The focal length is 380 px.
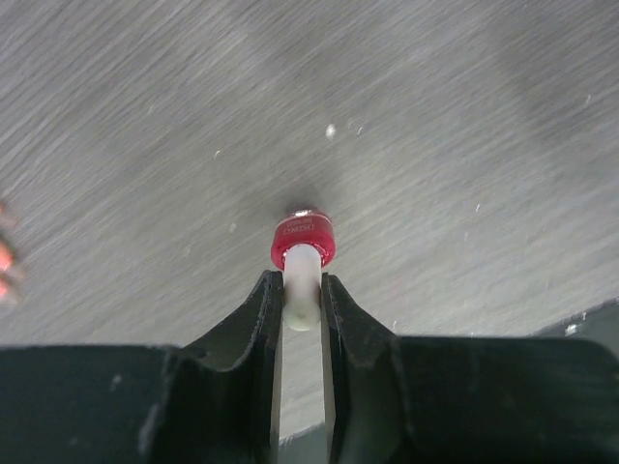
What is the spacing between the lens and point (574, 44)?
0.18 metres

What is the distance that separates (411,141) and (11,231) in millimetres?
244

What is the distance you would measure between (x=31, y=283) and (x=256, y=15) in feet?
0.72

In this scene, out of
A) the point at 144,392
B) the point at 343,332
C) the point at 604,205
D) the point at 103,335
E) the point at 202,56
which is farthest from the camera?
the point at 103,335

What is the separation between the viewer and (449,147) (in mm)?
205

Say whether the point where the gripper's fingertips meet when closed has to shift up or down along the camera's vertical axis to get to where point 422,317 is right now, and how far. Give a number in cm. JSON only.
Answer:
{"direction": "down", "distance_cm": 3.7}

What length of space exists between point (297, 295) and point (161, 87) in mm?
132

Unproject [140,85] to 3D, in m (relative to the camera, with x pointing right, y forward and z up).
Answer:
(-0.088, 0.194, 0.077)

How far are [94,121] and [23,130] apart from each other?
4.1 cm

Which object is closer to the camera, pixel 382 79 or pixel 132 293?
pixel 382 79

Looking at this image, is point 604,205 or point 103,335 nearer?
point 604,205

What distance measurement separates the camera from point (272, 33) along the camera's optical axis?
18.3cm

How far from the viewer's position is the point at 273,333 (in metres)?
0.09

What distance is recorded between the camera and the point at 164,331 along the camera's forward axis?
0.855ft

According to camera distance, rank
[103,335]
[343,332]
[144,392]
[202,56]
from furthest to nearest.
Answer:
[103,335] > [202,56] > [343,332] > [144,392]

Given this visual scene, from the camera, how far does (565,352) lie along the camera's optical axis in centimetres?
3.4

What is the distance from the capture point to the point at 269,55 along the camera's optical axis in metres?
0.19

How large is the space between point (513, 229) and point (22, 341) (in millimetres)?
337

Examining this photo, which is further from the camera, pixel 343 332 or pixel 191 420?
pixel 343 332

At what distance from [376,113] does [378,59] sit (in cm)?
2.6

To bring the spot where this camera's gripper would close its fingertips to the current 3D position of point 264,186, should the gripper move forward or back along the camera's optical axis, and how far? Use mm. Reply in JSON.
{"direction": "forward", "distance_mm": 66}

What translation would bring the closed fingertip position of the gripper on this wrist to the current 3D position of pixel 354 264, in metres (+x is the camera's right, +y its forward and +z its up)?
(0.031, 0.087, -0.001)

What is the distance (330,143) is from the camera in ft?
0.67

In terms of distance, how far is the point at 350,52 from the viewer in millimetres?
186

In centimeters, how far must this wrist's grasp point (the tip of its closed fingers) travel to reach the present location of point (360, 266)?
9.4

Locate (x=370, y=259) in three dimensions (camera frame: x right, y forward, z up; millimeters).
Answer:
(37, 234, -16)

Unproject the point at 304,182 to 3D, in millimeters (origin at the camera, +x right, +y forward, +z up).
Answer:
(-4, 214, 29)
